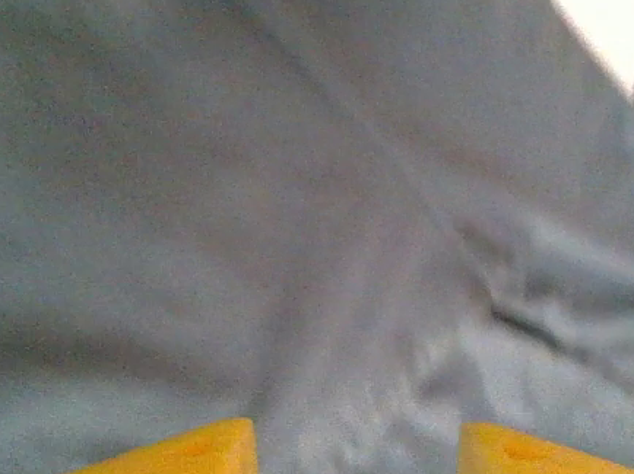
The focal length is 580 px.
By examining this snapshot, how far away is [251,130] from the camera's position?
0.172 metres

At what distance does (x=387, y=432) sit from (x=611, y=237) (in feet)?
0.492

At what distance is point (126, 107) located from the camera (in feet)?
0.501

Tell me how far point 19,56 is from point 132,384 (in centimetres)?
9.3

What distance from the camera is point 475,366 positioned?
248 millimetres

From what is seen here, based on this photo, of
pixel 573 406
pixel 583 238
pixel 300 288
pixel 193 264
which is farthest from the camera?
pixel 573 406

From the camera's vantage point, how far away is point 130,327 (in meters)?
0.167

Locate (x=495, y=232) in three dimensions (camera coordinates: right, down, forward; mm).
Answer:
(74, -2, 235)

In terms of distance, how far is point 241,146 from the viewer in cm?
17.1

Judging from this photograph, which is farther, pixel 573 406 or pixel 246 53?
pixel 573 406

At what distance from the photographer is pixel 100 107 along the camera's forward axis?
0.492 feet

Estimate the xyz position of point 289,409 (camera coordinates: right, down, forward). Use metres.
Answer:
(-0.009, 0.060, 0.203)

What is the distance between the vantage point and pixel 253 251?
18.1 centimetres

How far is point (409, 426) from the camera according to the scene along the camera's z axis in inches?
9.28

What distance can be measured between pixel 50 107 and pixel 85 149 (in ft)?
0.042

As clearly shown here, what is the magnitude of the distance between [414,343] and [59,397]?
0.127 metres

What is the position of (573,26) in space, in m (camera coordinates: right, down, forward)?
(0.105, -0.086, 0.231)

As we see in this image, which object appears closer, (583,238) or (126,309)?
(126,309)

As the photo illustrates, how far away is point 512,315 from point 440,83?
0.111 metres

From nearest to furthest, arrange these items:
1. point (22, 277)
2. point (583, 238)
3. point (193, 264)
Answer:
point (22, 277) < point (193, 264) < point (583, 238)

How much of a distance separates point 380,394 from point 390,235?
0.209 ft

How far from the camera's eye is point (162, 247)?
16.6 cm

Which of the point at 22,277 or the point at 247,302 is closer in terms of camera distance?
the point at 22,277
